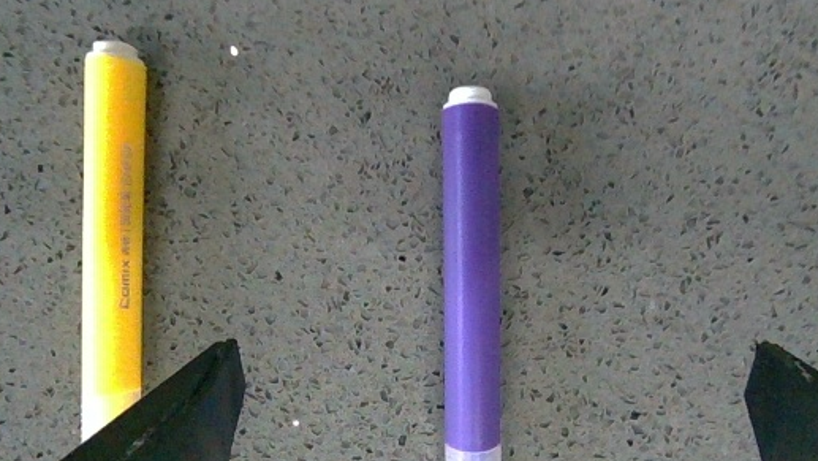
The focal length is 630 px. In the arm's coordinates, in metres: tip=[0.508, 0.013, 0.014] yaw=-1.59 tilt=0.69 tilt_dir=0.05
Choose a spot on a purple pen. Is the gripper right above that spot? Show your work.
Purple pen: pixel (472, 236)
Going straight down, the gripper lands at: (474, 357)
Error right in the picture: about -0.002 m
Error up in the picture: about 0.032 m
Picture right, in the arm's axes = (cos(yaw), sin(yaw)) = (cos(-1.59), sin(-1.59)) = (-0.019, -1.000)
Picture up, in the arm's axes = (-sin(yaw), cos(yaw)) = (1.000, -0.019)
Move = error right * picture right + error up * picture up = -0.002 * (-0.019, -1.000) + 0.032 * (1.000, -0.019) = (0.032, 0.001) m
Target = tip + move = (0.508, 0.013) + (0.032, 0.001) = (0.540, 0.014) m
Distance to move = sqrt(0.032^2 + 0.001^2) = 0.032 m
Lined up (within 0.02 m)? 0.032 >= 0.02, so no
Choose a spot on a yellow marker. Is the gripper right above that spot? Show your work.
Yellow marker: pixel (113, 67)
Going straight down, the gripper lands at: (474, 357)
Error right in the picture: about -0.099 m
Error up in the picture: about 0.076 m
Picture right, in the arm's axes = (cos(yaw), sin(yaw)) = (cos(-1.59), sin(-1.59)) = (-0.019, -1.000)
Picture up, in the arm's axes = (-sin(yaw), cos(yaw)) = (1.000, -0.019)
Move = error right * picture right + error up * picture up = -0.099 * (-0.019, -1.000) + 0.076 * (1.000, -0.019) = (0.078, 0.098) m
Target = tip + move = (0.508, 0.013) + (0.078, 0.098) = (0.586, 0.111) m
Distance to move = sqrt(0.078^2 + 0.098^2) = 0.125 m
Lined up (within 0.02 m)? 0.125 >= 0.02, so no
